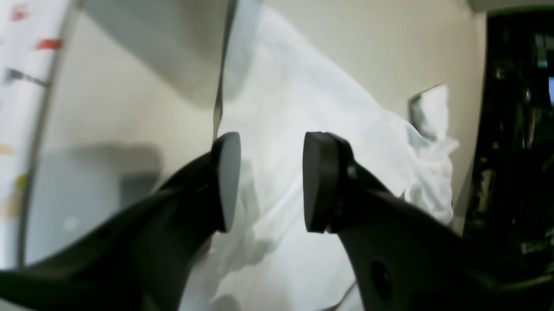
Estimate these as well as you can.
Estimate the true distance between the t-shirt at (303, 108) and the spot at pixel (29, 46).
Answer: about 22.2 cm
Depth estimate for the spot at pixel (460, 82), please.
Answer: about 51.5 cm
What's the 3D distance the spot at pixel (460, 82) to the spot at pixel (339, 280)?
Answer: about 49.8 cm
